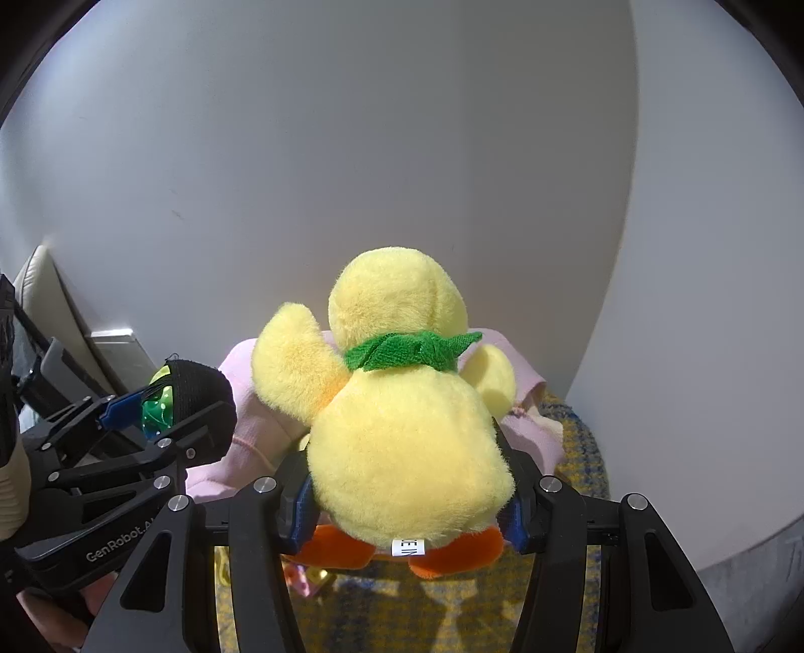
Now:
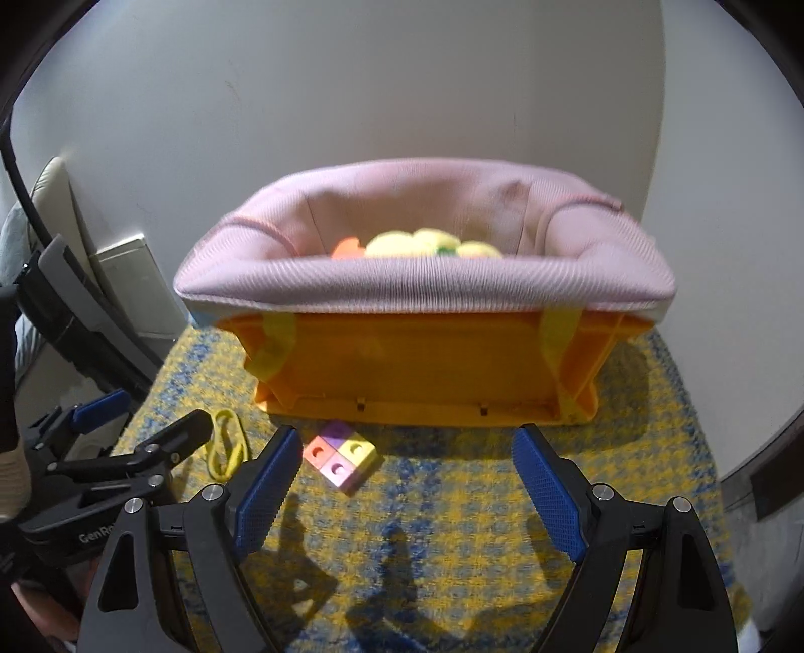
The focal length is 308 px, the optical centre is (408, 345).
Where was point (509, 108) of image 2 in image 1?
[439, 264]
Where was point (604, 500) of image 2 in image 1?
on the gripper
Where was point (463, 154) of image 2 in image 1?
hidden
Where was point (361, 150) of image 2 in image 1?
hidden
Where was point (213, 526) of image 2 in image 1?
on the gripper
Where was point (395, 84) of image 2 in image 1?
[318, 246]
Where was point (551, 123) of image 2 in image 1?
[488, 274]
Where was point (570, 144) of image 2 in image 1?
[509, 292]
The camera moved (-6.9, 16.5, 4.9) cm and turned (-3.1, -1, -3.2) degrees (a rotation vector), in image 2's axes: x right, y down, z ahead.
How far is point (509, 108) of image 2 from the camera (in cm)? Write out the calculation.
In image 1: (439, 264)
Lens distortion: too large to triangulate
Depth ≈ 25.2 cm
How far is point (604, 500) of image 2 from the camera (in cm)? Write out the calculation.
In image 1: it moves with the camera, so can't triangulate
Depth ≈ 6.6 cm
